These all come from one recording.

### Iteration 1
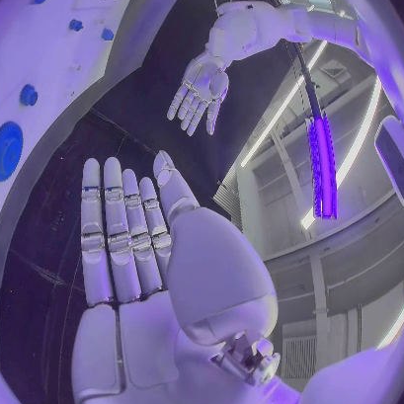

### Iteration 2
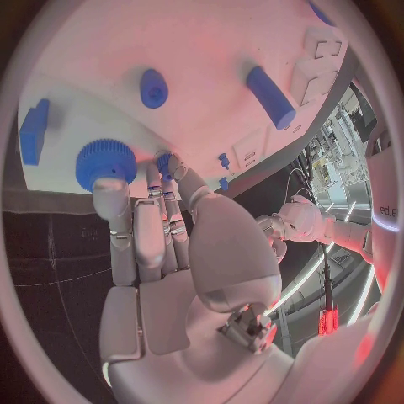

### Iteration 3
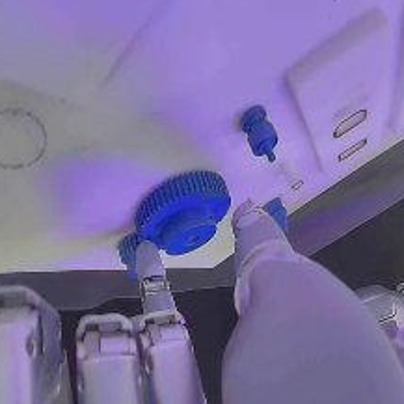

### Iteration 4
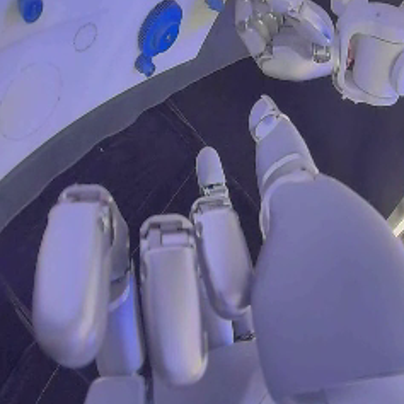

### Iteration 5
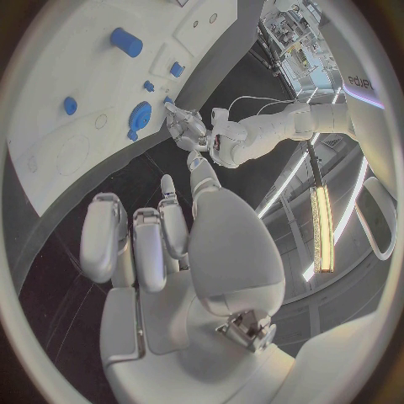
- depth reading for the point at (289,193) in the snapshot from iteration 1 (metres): 2.6
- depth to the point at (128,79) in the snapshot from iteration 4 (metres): 0.3
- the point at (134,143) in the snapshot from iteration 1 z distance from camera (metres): 0.7
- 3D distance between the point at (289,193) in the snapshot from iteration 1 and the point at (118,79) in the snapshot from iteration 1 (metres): 3.2
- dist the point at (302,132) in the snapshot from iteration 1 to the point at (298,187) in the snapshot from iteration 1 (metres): 1.3
